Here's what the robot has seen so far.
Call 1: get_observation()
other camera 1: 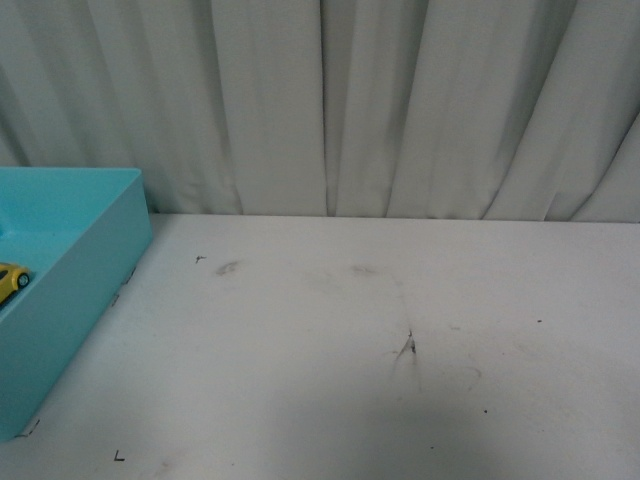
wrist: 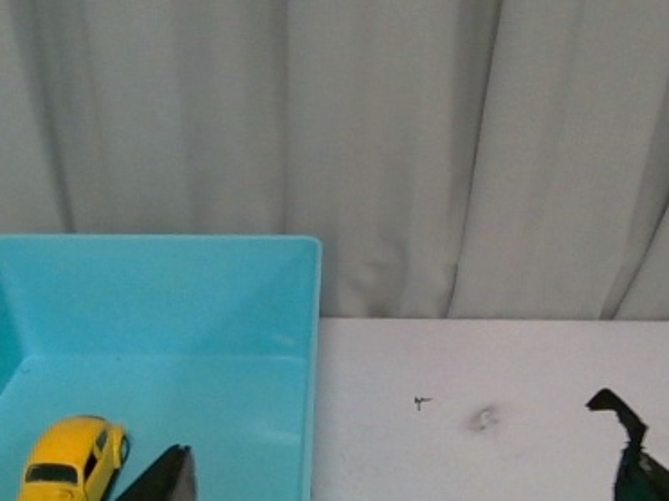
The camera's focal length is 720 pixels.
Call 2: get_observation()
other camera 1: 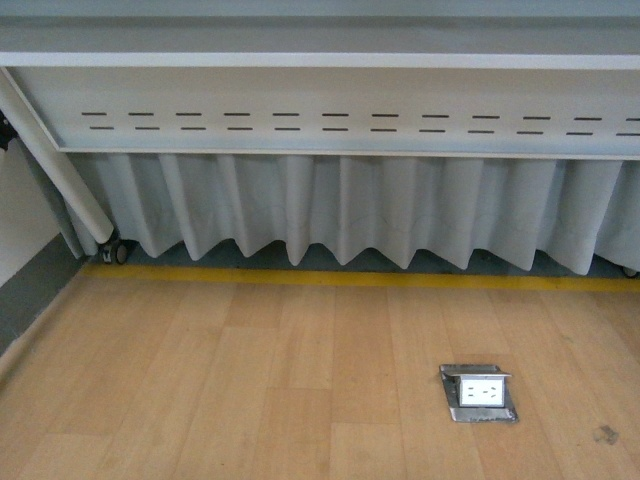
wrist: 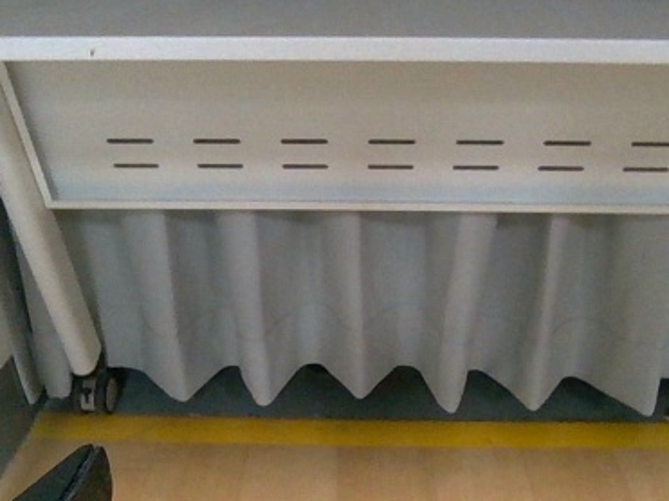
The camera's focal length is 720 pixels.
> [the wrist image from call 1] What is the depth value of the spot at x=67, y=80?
49.6 cm
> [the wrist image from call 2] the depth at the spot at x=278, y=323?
87.5 cm
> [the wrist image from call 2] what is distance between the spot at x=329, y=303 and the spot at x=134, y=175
26.9 cm
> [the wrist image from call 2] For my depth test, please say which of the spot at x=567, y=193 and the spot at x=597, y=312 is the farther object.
the spot at x=597, y=312
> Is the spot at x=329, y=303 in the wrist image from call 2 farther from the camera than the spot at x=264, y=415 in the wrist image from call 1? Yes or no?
yes
